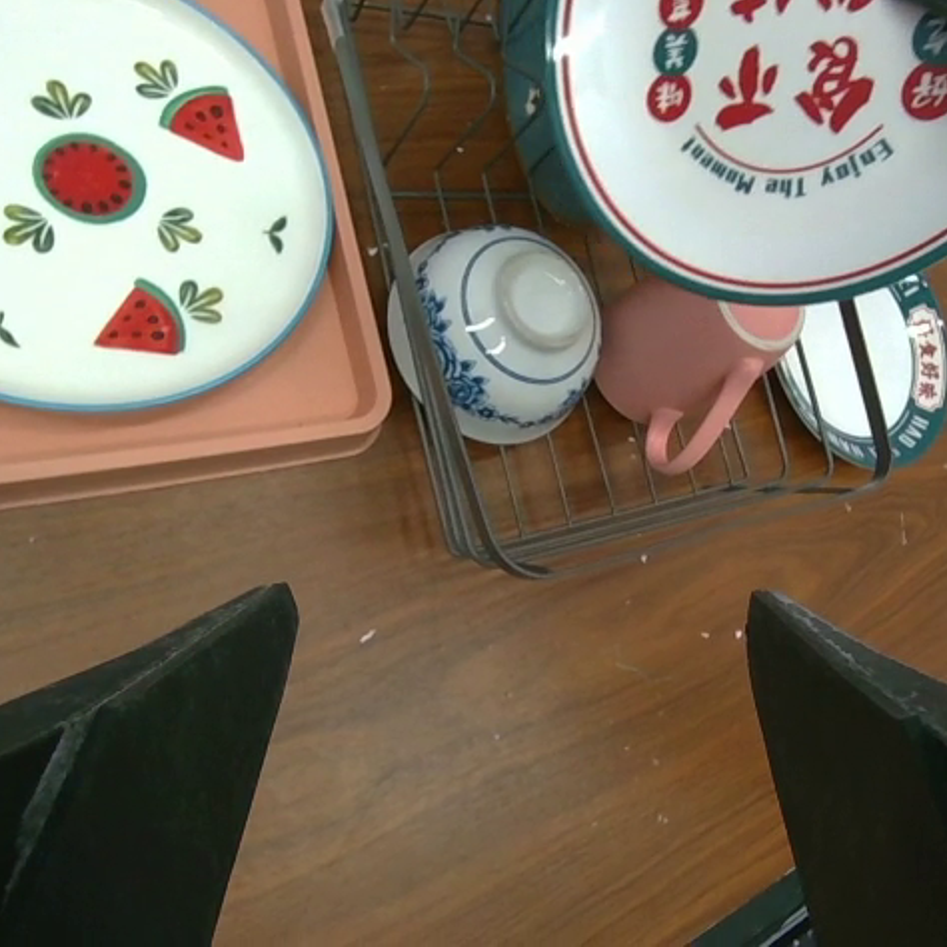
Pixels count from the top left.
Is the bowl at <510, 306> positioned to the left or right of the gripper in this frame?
Left for the bowl at <510, 306>.
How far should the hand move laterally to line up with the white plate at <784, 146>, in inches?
3.5 inches to the right.
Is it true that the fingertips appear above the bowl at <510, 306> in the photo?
No.
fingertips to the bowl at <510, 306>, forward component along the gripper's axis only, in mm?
About 220 millimeters, forward only.
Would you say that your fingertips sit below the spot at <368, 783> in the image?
No.
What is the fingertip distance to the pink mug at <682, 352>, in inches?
The gap is 10.7 inches.
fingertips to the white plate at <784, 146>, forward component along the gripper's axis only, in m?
Roughly 0.192 meters ahead of the tips.
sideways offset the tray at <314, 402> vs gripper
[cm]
It's 10.9 centimeters to the left.
